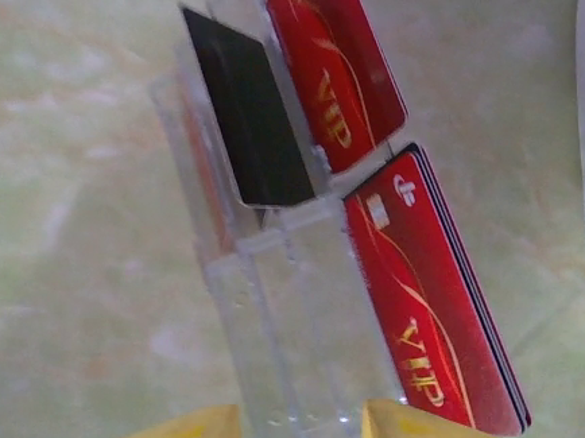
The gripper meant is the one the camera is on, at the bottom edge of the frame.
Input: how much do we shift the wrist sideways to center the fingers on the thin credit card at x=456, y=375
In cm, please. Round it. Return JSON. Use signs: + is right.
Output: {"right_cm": 5}
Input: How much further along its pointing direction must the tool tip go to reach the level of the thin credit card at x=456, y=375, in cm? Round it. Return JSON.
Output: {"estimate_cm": 6}
